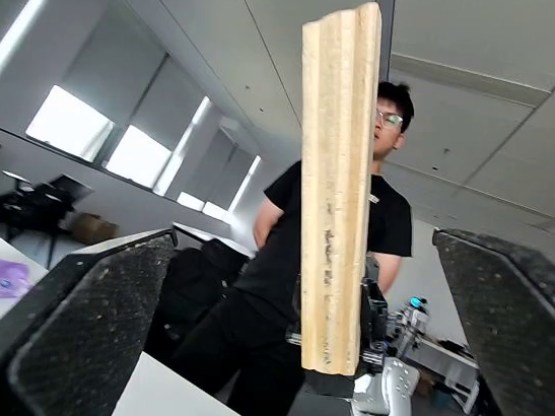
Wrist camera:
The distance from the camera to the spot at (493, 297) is 0.064 metres.
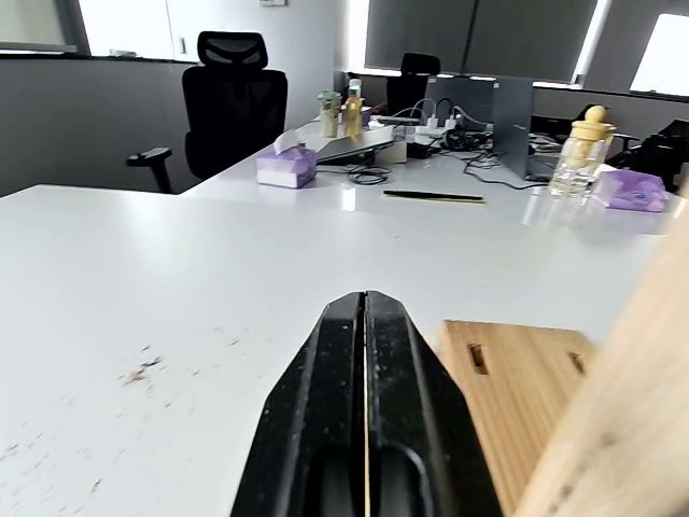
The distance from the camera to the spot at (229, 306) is 0.345 metres.
